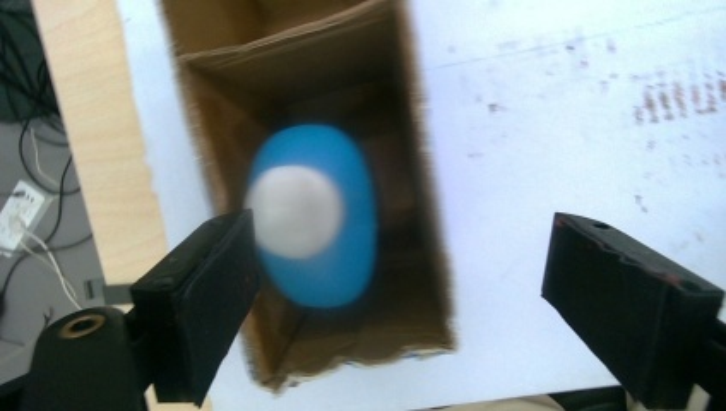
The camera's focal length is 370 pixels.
Prompt: Which one is closer up, the spot at (656,247) or the bottle at (312,213)?
Response: It looks like the bottle at (312,213) is nearer.

Prompt: From where this photo was taken, how far away is the spot at (529,321) (millimetres)?
Response: The depth is 317 millimetres.

Prompt: distance the spot at (540,40) and the bottle at (312,213)
[millimetres]
Response: Approximately 255 millimetres.

Prompt: Looking at this photo, what's the depth of the spot at (98,23) (millimetres)?
Response: Roughly 328 millimetres from the viewpoint.

Prompt: Compared with the spot at (249,74), is the spot at (281,178) closer to the camera?
Response: Yes

Prompt: Can you measure the spot at (656,247) to the spot at (529,321) (millimetres)?
Response: Approximately 120 millimetres.

